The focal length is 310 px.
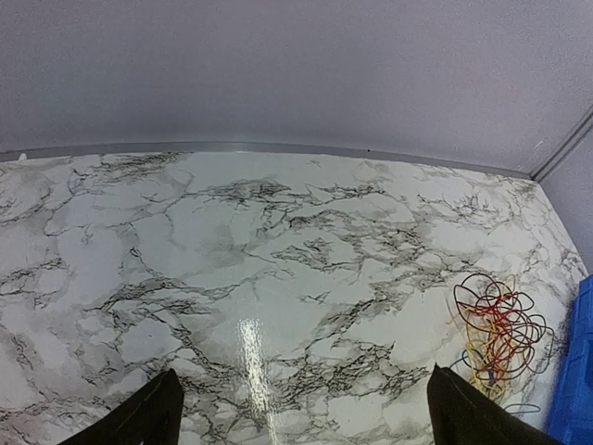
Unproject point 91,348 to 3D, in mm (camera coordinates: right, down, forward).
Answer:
(-194, 109, 228)

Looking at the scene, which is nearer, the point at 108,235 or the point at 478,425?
the point at 478,425

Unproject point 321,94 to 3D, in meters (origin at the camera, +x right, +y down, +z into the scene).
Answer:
(0.025, -0.182, 0.395)

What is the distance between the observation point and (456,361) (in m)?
0.32

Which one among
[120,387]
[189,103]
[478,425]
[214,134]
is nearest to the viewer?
[478,425]

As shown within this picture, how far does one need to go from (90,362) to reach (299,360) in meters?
0.20

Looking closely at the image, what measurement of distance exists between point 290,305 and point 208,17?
31.8 centimetres

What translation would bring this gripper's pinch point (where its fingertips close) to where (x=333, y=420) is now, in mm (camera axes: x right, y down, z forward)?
(28, 124, 159)

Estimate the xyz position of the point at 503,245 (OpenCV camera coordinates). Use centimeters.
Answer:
(34.0, 2.7, 45.4)

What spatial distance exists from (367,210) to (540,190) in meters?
0.56

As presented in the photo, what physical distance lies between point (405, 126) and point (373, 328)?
328mm

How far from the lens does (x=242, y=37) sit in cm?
30.4

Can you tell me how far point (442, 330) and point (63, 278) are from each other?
42.5cm

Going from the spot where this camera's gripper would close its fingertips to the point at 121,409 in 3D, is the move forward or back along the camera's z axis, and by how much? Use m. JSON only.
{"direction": "back", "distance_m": 0.028}

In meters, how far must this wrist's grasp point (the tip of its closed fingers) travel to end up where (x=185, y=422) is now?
0.20

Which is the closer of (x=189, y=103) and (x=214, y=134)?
(x=189, y=103)

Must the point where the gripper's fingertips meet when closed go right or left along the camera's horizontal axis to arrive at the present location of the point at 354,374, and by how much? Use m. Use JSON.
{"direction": "right", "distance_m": 0.050}

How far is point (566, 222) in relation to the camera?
0.60 meters

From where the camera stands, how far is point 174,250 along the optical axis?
0.31m

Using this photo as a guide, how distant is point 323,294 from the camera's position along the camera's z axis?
12.81 inches

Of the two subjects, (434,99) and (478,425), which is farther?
(434,99)

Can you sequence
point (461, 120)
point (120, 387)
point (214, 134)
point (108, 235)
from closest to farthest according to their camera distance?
point (120, 387) < point (108, 235) < point (214, 134) < point (461, 120)

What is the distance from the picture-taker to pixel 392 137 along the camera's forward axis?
0.49 m

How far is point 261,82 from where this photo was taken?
36.2cm

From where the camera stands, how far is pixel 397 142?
50.4cm

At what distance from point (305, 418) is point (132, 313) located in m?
0.19

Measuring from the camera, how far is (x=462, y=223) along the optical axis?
453 millimetres
